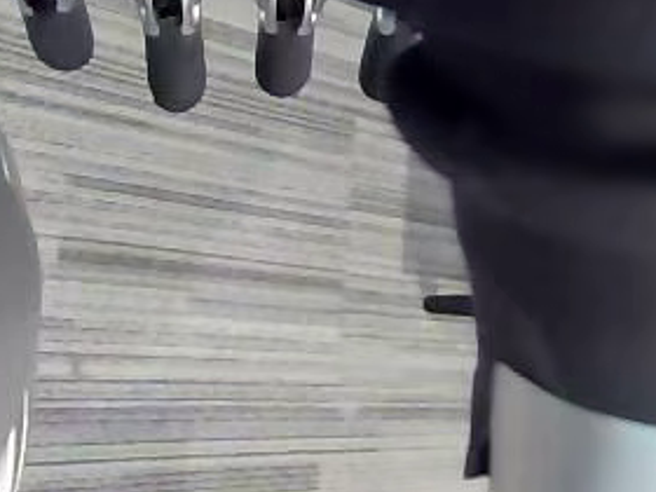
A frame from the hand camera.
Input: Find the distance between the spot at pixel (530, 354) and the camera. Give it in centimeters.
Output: The depth of the spot at pixel (530, 354) is 6.5 centimeters.
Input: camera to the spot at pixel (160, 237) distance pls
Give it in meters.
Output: The spot at pixel (160, 237) lies at roughly 0.694 meters from the camera.
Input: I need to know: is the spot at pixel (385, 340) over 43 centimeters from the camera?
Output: yes
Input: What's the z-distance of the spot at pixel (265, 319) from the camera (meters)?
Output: Looking through the camera, the spot at pixel (265, 319) is about 0.775 meters away.
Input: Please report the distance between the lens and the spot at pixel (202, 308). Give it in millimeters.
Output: The spot at pixel (202, 308) sits 724 millimeters from the camera.
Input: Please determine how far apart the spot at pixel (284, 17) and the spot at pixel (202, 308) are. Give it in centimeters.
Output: Measured in 3D, the distance from the spot at pixel (284, 17) to the spot at pixel (202, 308) is 61.2 centimeters.
